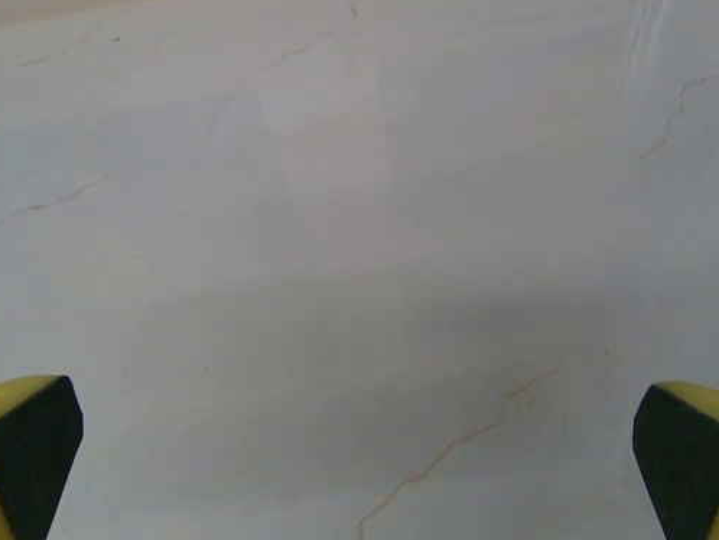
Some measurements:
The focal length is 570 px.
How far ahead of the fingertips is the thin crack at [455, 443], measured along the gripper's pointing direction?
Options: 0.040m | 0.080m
0.080m
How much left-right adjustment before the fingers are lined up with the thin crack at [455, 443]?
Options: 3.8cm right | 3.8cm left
3.8cm right
